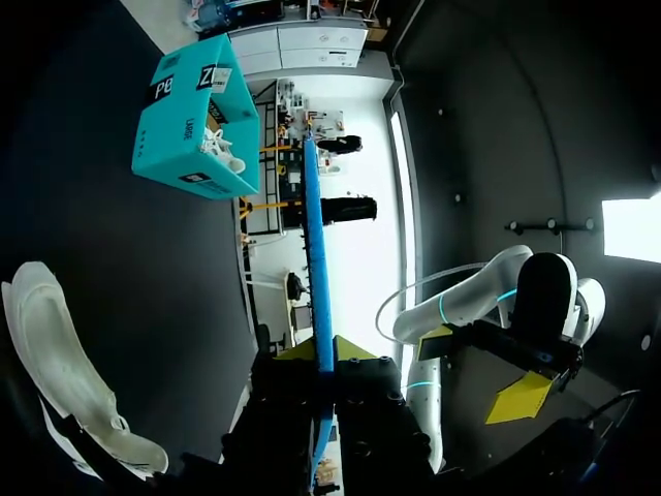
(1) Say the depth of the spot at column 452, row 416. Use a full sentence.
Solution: Looking through the camera, the spot at column 452, row 416 is about 270.5 cm away.
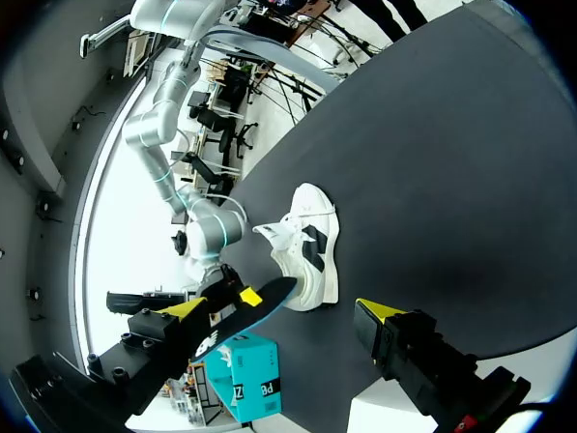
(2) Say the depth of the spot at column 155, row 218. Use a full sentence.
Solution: Looking through the camera, the spot at column 155, row 218 is about 286.1 cm away.
